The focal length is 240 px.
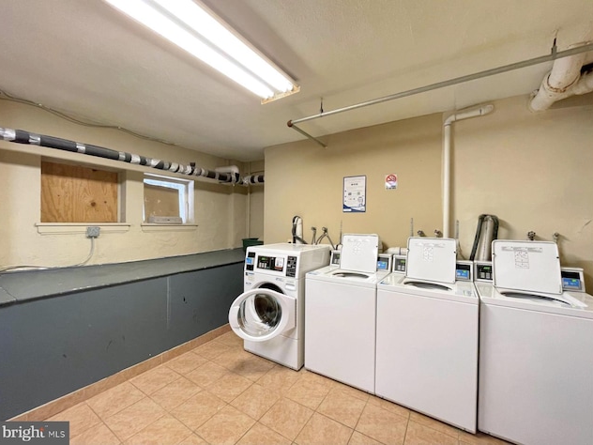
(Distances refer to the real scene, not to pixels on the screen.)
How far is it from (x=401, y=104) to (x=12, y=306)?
331cm

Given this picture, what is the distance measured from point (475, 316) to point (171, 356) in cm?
263

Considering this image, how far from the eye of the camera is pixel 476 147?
2.20m

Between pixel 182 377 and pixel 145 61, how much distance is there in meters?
2.49

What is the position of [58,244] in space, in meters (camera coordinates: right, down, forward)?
(-2.39, 0.22, 2.42)

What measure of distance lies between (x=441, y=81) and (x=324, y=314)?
208 centimetres

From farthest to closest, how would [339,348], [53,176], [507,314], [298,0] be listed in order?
[53,176], [339,348], [507,314], [298,0]

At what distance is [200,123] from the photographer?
2.64 meters

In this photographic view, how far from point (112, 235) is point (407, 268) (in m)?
3.22

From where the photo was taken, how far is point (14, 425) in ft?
5.06

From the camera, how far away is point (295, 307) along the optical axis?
2.16 meters

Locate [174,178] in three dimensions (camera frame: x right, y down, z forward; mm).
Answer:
(-1792, -642, 3547)

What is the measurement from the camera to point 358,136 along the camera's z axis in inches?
111

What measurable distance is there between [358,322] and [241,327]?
42.7 inches

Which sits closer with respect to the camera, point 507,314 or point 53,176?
point 507,314

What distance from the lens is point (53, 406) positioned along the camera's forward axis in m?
1.69

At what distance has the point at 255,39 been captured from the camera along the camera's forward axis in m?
1.43

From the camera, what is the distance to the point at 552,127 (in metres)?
1.92

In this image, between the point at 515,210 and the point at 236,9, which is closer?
the point at 236,9

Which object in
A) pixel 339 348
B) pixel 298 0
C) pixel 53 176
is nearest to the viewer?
pixel 298 0

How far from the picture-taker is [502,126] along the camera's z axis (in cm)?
209

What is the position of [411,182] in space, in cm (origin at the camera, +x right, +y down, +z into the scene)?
(121, -42, 250)

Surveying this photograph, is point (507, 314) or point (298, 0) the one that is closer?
point (298, 0)
